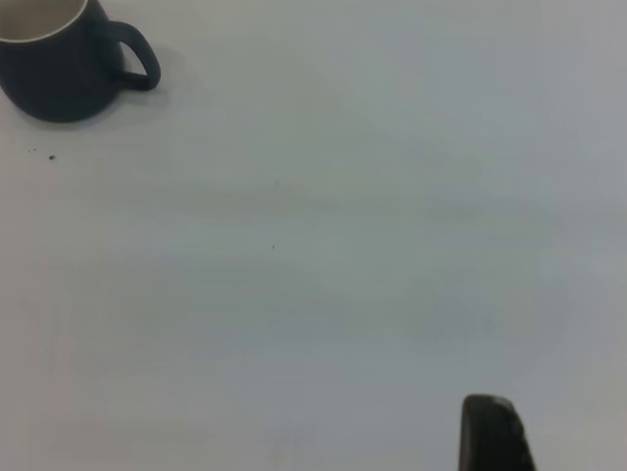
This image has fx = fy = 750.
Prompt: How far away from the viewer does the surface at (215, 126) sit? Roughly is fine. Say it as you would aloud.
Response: Fifty-nine centimetres

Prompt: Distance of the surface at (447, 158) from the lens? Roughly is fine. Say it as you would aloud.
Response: Fifty-six centimetres

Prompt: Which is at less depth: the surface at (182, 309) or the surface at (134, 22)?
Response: The surface at (182, 309)

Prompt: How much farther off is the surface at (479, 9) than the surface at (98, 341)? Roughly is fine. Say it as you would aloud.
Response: Fourteen centimetres

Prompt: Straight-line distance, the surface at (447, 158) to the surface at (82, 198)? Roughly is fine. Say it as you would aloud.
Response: Twenty-seven centimetres

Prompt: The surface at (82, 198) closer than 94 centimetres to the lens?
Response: Yes

